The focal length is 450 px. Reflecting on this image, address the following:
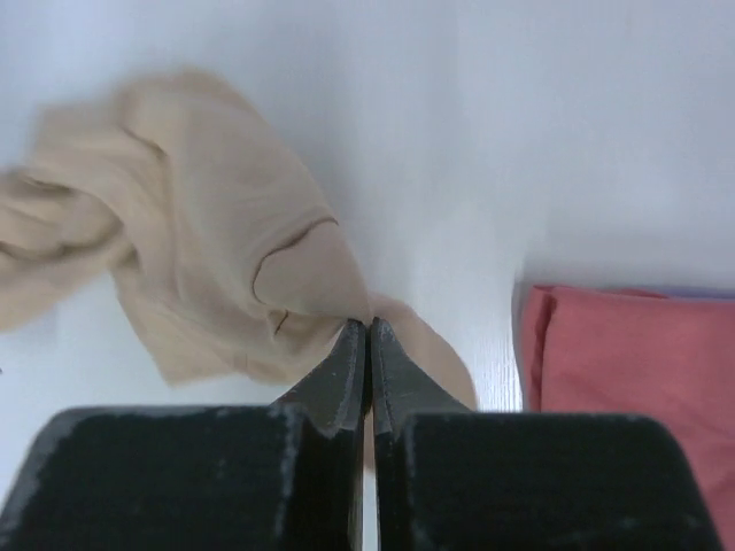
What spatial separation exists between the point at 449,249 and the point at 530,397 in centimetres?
13.4

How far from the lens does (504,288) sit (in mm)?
360

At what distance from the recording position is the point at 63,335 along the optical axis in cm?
40.8

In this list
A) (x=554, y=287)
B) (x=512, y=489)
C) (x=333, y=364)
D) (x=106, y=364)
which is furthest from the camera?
(x=106, y=364)

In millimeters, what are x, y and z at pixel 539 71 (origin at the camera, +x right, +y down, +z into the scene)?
(145, -171, 377)

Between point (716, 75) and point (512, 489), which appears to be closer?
point (512, 489)

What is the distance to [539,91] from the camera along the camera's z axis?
1.229ft

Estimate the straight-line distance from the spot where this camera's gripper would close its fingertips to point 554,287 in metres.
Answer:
0.223

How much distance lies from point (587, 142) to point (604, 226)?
0.234 feet

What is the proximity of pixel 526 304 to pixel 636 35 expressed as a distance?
9.90 inches

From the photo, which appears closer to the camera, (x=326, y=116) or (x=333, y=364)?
(x=333, y=364)

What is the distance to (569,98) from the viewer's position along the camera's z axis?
371mm

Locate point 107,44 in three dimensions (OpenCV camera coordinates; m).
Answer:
(-0.255, -0.222, 0.432)

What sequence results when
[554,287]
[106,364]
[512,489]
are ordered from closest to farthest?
[512,489]
[554,287]
[106,364]

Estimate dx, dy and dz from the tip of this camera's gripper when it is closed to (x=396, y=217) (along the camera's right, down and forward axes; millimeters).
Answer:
(25, -63, 228)

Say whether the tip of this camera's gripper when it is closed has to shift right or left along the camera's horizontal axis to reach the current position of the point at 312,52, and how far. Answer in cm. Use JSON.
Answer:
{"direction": "left", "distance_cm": 5.0}

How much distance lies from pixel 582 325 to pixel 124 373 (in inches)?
15.12

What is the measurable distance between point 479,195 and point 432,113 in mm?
84

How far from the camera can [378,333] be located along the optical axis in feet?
0.410

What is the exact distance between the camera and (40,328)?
1.351ft

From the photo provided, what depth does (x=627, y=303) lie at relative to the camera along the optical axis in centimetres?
30.4

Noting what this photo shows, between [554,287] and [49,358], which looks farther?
[49,358]

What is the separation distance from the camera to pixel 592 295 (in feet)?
1.016

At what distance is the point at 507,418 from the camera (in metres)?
0.033

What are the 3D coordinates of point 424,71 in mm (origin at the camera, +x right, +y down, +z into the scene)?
(49, -176, 389)

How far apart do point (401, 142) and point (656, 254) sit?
0.226m

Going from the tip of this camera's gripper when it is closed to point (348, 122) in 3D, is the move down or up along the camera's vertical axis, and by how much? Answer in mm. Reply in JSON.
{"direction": "up", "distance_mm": 149}
